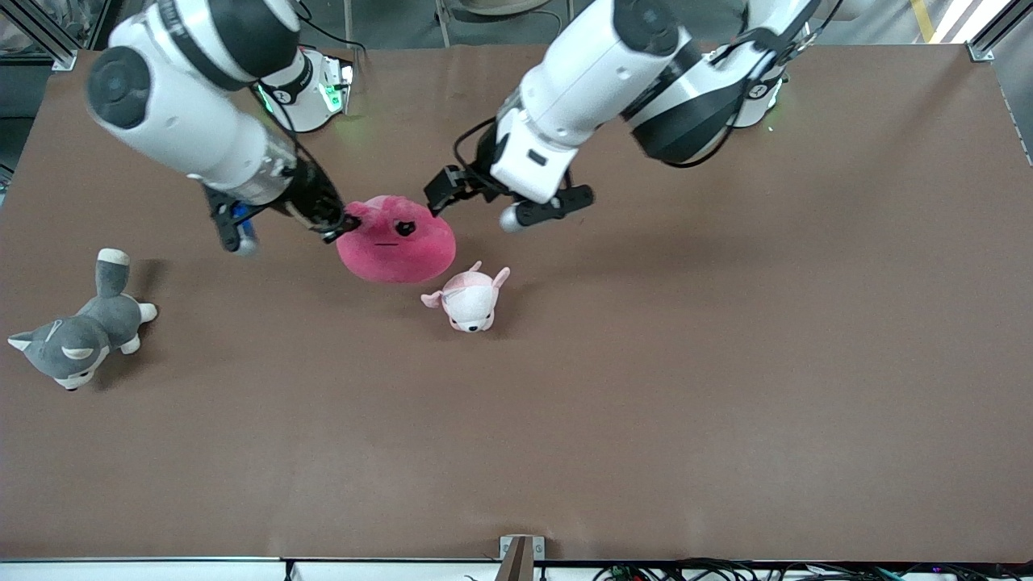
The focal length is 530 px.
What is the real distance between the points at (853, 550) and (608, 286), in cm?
65.2
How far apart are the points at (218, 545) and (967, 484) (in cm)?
138.4
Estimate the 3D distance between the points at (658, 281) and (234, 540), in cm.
96.9
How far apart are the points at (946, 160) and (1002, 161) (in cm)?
12.9
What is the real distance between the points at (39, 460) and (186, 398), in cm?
28.0
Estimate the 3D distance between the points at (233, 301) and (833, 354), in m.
1.261
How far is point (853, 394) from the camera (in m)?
1.051
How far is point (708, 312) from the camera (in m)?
1.116
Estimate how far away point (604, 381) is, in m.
1.066
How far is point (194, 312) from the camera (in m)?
1.138
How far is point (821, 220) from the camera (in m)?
1.189
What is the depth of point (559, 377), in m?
1.071
